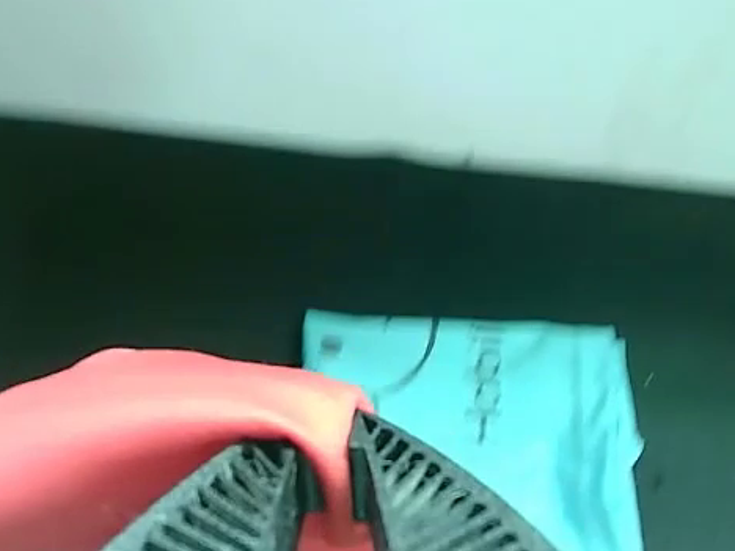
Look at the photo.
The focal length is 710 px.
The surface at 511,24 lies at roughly 38.2 centimetres from the camera.
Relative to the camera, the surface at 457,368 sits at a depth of 37.7 centimetres.
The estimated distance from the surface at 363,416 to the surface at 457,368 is 25.6 centimetres.
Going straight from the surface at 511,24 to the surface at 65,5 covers 23.0 centimetres.
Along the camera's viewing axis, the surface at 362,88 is 42.1 centimetres out.
